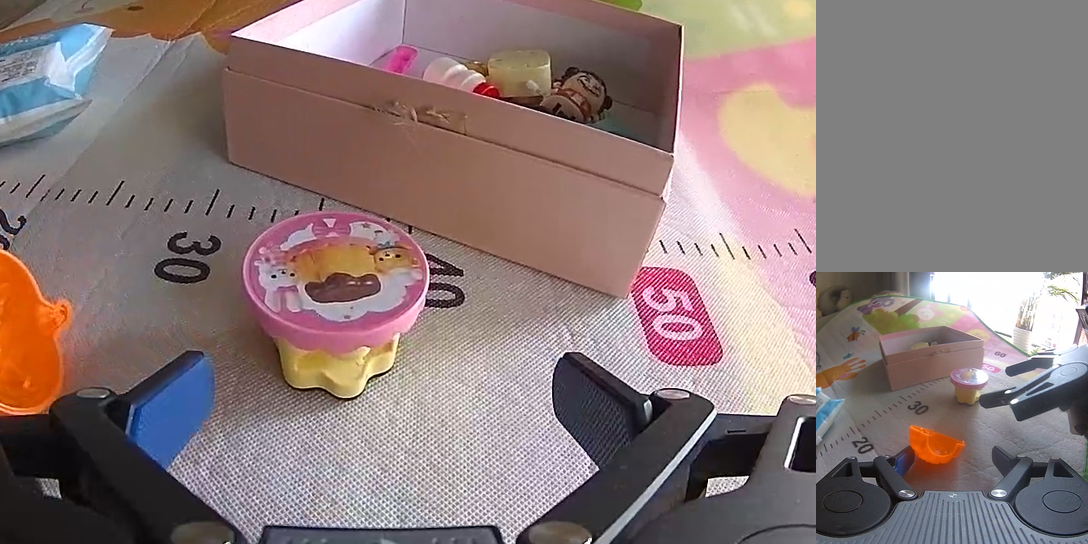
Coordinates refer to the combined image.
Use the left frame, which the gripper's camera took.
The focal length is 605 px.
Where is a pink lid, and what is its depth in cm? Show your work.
Location: (337, 310)
Edges: (244, 282), (428, 282)
Apparent span = 428 - 244 = 184 px
True span ≈ 5.3 cm
Depth = focal length × true span / apparent span = 605 × 5.3 / 184 = 17.4 cm
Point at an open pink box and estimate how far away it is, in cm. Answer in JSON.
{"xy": [438, 163], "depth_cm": 23.9}
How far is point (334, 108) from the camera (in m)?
0.25
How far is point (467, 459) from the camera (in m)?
0.17
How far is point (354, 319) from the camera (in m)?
0.16
